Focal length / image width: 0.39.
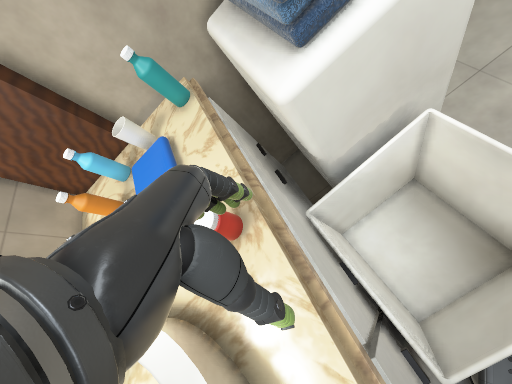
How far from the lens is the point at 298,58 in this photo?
1.414 ft

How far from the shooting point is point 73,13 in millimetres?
585

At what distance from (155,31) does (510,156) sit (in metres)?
1.041

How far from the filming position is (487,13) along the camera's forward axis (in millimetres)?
1122

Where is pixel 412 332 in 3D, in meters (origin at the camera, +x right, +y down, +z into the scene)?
(0.415, 0.373, 0.565)

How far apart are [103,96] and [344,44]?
2.611ft

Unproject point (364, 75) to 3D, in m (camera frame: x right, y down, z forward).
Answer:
(0.246, -0.264, 0.483)

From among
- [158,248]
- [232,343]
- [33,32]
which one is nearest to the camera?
[158,248]

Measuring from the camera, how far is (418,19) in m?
0.432

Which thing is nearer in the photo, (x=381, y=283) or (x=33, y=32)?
(x=33, y=32)

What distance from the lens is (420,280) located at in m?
0.943

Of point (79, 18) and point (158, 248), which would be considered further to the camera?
point (79, 18)

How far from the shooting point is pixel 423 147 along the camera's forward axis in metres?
0.781

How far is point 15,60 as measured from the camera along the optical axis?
602 mm

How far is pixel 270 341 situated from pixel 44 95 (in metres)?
0.906

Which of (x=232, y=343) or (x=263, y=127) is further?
(x=263, y=127)

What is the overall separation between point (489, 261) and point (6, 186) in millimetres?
1819

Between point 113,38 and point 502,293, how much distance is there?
143.2 centimetres

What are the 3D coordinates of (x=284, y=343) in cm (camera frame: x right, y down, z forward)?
(4.5, 24.0, 33.7)

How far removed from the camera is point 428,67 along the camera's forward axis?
0.563 meters

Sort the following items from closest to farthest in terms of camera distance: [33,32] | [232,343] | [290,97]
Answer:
[232,343] < [290,97] < [33,32]

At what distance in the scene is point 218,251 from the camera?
9.9cm

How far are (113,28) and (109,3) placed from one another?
0.193 feet
